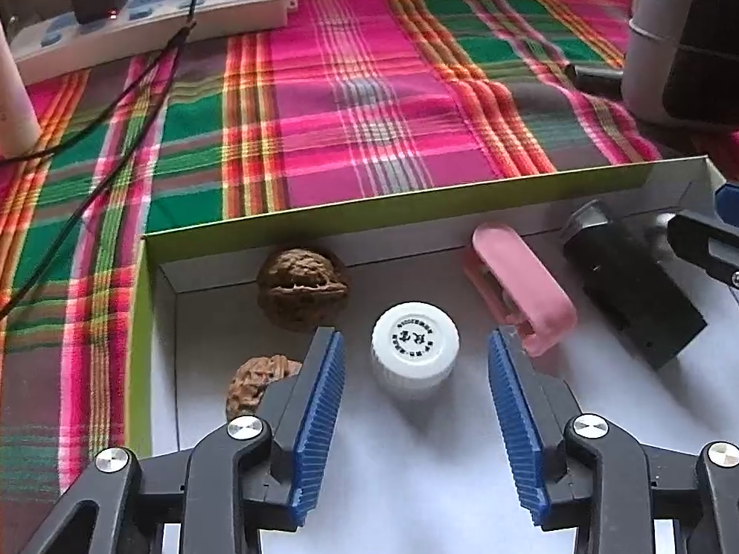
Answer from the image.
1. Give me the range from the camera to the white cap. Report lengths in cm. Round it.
14
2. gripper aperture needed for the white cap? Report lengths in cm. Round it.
3
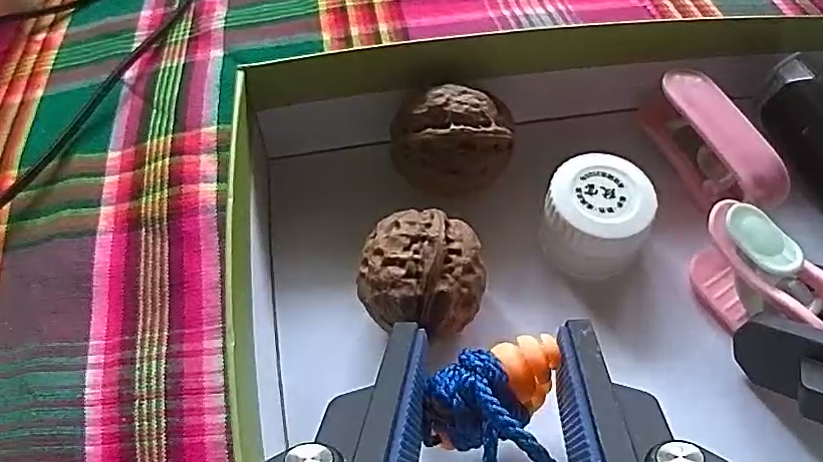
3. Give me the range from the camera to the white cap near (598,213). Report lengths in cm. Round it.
14
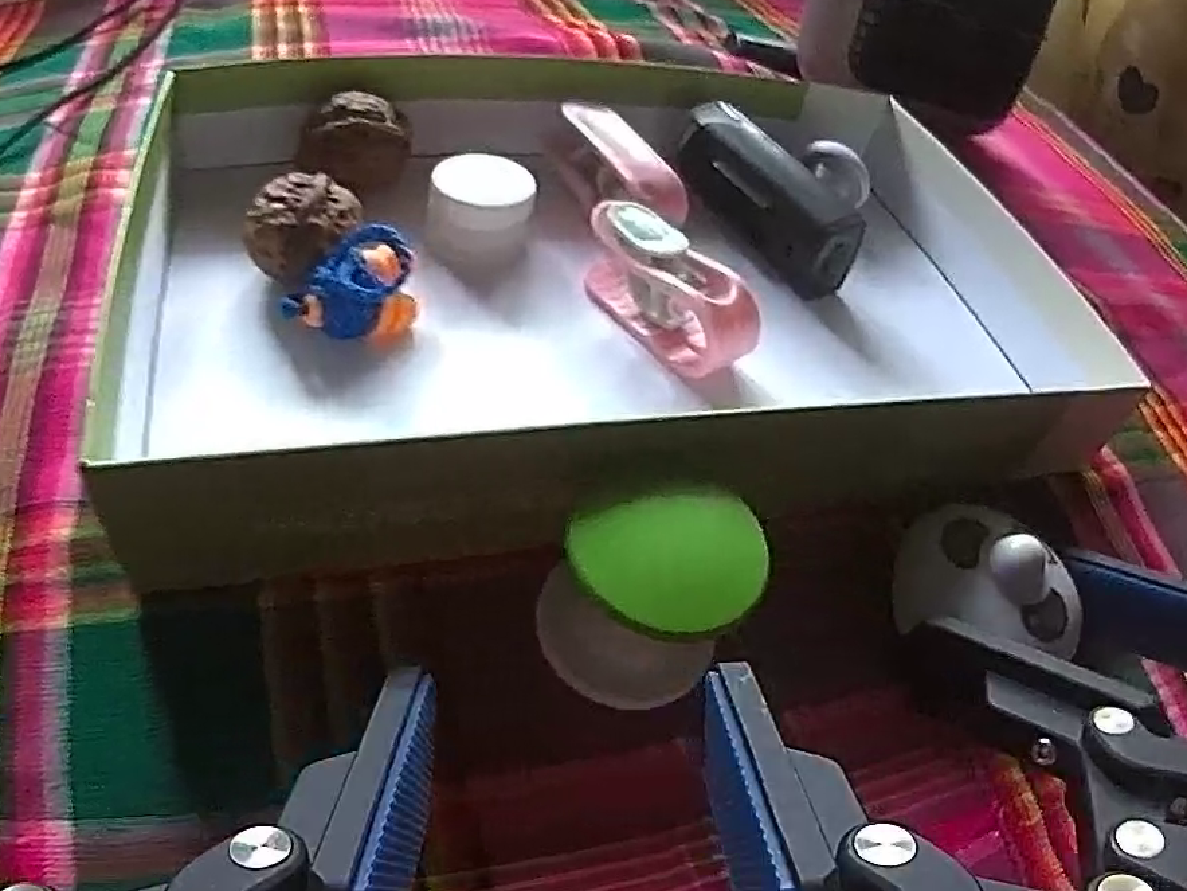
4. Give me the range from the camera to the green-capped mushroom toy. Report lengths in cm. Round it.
13
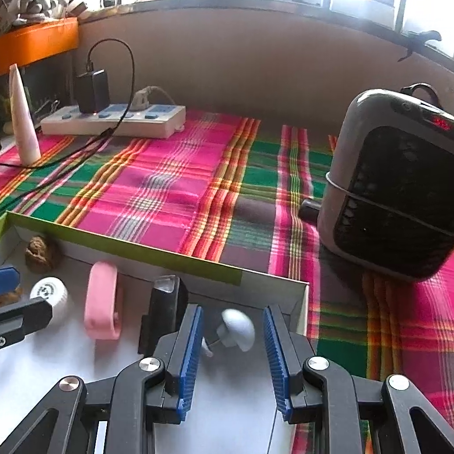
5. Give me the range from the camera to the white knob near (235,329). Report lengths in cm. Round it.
13
